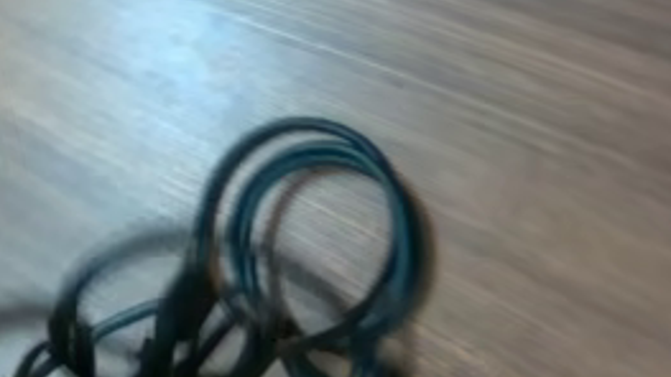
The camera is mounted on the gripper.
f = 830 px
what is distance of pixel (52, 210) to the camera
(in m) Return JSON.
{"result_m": 0.422}
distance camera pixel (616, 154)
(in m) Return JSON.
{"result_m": 0.358}
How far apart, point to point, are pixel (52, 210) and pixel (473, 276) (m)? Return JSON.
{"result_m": 0.213}
